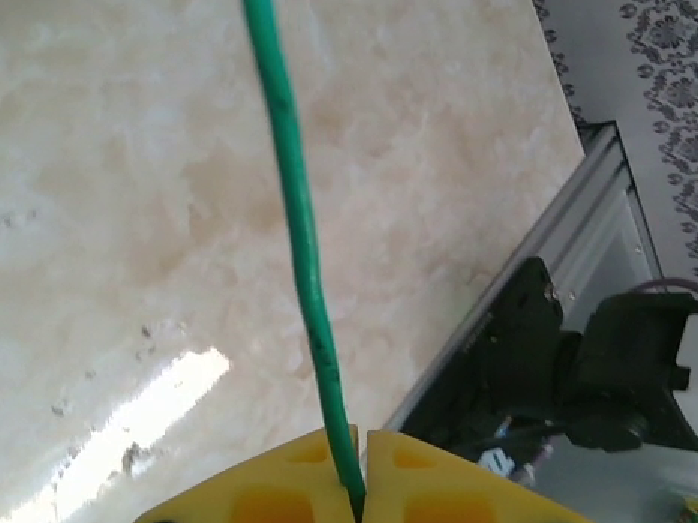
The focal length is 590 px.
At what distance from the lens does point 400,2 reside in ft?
1.259

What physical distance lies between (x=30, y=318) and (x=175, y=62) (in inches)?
5.21

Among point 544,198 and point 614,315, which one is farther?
point 544,198

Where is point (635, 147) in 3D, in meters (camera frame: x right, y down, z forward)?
(0.297, -0.118, 0.599)

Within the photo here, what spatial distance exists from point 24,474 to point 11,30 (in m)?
0.175

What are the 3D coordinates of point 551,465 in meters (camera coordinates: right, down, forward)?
(0.170, 0.170, 0.492)

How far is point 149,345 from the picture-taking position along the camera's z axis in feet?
0.877

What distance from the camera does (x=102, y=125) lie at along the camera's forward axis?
255mm

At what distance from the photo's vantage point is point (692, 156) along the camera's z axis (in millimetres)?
569

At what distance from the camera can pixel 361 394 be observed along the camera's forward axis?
0.354 m

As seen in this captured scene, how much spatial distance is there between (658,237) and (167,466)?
0.580 metres

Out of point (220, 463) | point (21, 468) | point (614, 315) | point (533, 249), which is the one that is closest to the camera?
point (21, 468)

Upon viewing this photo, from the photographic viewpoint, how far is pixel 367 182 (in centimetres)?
36.1

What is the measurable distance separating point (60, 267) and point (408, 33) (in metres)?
0.265

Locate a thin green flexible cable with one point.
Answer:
(286, 183)

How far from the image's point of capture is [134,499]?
26.1 centimetres

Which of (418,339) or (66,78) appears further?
(418,339)

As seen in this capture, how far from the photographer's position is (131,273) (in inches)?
10.31
